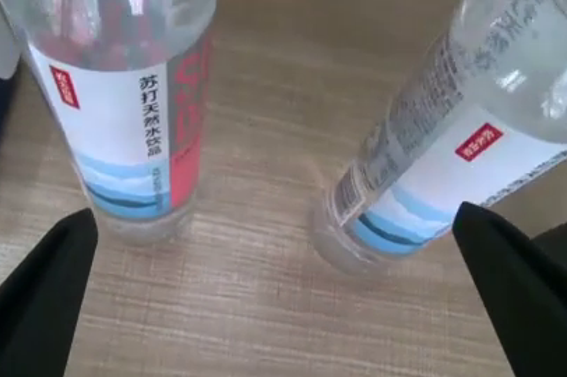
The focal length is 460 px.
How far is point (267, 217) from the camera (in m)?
0.272
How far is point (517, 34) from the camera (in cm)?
11.5
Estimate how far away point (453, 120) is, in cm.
13.7
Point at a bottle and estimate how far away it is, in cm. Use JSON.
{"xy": [535, 77], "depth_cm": 11.5}
